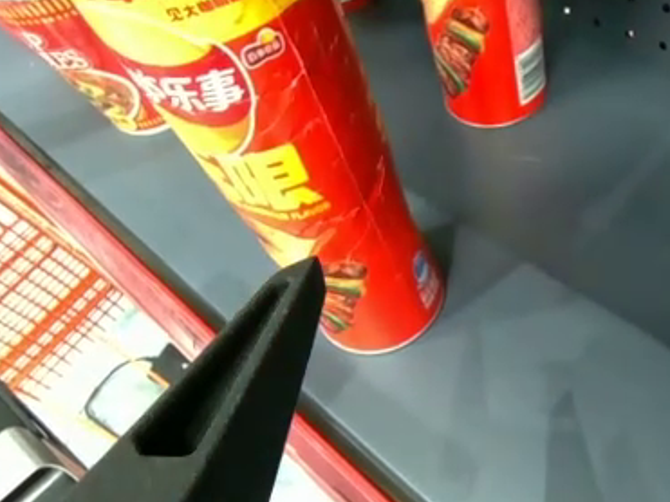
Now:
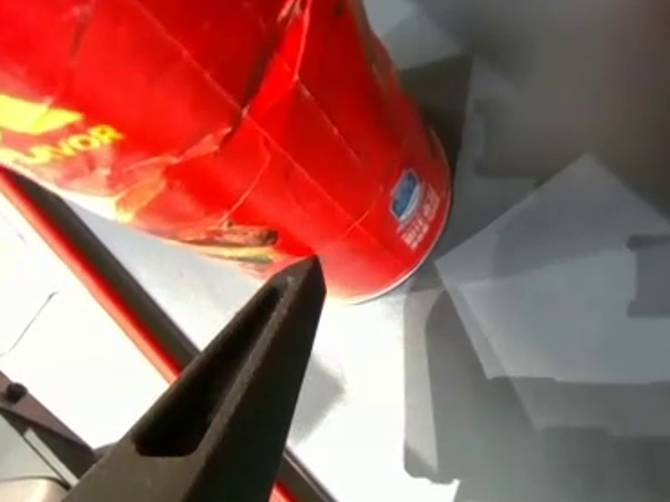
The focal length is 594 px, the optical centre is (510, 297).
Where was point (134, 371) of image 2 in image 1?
hidden
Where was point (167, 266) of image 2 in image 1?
hidden
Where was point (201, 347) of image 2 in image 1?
hidden
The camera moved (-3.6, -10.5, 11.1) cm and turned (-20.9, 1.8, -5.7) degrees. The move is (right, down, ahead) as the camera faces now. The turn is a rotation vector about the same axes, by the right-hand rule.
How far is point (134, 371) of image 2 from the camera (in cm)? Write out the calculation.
In image 1: hidden, so can't triangulate
Depth ≈ 17.7 cm
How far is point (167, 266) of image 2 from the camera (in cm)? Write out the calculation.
In image 1: hidden, so can't triangulate
Depth ≈ 18.2 cm
